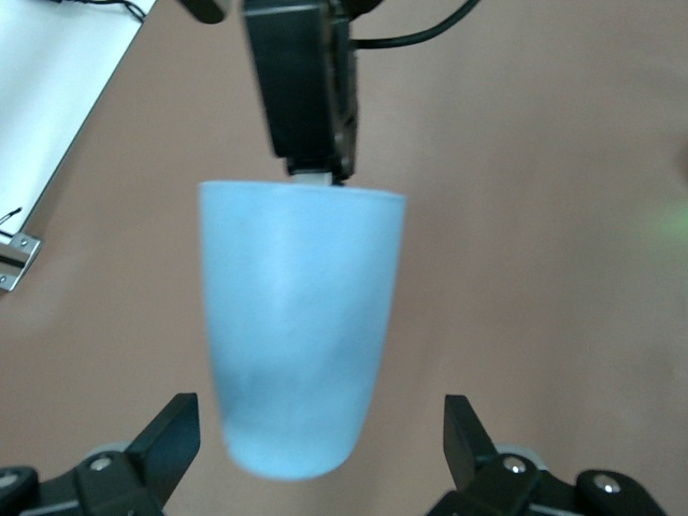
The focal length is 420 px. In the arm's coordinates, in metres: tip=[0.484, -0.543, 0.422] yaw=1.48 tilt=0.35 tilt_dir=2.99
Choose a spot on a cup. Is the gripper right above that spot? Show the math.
Cup: at (296, 344)
Where the gripper would land: (324, 413)
Error right in the picture ≈ -0.011 m
Error up in the picture ≈ 0.031 m
Picture right, in the arm's axes = (cos(yaw), sin(yaw)) = (cos(1.48), sin(1.48)) = (0.091, 0.996)
Picture up, in the arm's axes = (-sin(yaw), cos(yaw)) = (-0.996, 0.091)
Move = error right × picture right + error up × picture up = -0.011 × (0.091, 0.996) + 0.031 × (-0.996, 0.091) = (-0.032, -0.008) m
Goal = tip + move = (0.484, -0.543) + (-0.032, -0.008) = (0.452, -0.551) m
Distance to move = √((-0.032)² + (-0.008)²) = 0.033 m
Lined up (within 0.02 m)? 0.033 ≥ 0.02, so no
